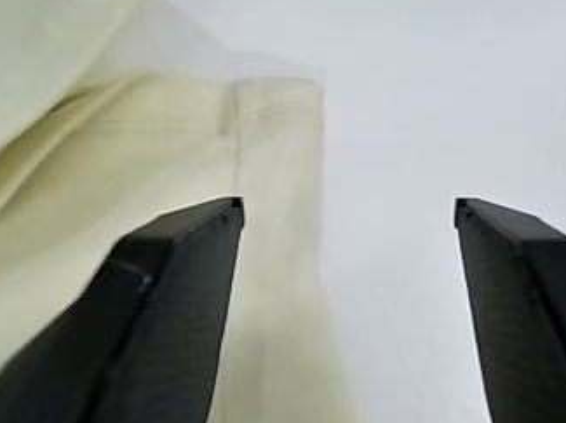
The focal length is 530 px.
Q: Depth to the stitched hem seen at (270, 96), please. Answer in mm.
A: approx. 166 mm
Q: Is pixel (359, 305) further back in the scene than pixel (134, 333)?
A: yes
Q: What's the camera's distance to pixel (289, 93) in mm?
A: approx. 168 mm
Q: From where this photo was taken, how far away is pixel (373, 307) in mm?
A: approx. 128 mm
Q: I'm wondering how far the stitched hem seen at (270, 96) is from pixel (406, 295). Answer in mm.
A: approx. 76 mm
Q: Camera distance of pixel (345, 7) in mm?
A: approx. 197 mm
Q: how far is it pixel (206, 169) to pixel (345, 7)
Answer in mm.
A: approx. 93 mm
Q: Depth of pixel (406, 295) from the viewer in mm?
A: approx. 130 mm
